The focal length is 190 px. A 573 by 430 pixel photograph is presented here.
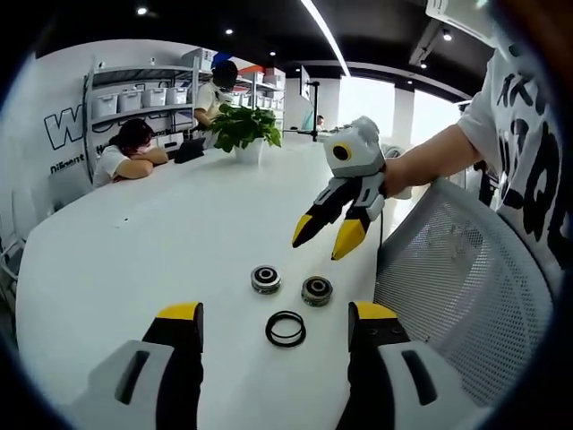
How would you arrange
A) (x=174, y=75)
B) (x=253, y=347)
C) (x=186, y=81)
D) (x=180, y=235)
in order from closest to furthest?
(x=253, y=347), (x=180, y=235), (x=174, y=75), (x=186, y=81)

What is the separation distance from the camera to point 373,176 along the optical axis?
0.230 meters

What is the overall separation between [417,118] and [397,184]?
552.3 cm

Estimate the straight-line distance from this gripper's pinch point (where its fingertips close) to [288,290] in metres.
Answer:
0.147

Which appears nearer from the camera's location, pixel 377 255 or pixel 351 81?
pixel 377 255

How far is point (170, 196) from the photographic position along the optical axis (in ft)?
1.760

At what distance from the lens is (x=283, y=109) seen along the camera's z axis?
4175 millimetres

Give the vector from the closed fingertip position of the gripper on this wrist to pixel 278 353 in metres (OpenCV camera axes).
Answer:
(-0.010, 0.092, 0.058)

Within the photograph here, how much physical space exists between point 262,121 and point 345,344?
0.880 m

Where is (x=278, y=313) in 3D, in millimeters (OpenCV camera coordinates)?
(-7, 119, 220)

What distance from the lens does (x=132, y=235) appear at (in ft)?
1.136

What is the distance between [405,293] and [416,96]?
580.6cm

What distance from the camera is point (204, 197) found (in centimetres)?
53.0

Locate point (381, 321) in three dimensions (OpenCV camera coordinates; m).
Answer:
(0.050, 0.052, 0.077)

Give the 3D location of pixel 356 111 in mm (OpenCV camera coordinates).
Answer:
(1968, -2925, 4321)

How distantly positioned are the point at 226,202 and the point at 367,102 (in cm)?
533.5

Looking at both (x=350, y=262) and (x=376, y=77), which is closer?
(x=350, y=262)

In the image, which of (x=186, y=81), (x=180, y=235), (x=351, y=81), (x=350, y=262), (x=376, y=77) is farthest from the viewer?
(x=351, y=81)

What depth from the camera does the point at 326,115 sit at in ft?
15.428

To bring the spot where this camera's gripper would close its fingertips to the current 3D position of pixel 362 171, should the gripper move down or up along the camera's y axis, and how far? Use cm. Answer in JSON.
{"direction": "up", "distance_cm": 12.2}

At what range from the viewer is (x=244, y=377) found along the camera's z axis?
0.473 ft

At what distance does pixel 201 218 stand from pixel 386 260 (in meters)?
0.413

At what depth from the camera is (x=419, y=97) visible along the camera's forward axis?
337.5 cm

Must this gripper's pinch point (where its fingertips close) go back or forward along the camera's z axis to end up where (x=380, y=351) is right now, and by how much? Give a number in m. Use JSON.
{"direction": "back", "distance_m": 0.061}

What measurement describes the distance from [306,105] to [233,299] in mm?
5619

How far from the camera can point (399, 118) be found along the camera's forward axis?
3933 millimetres
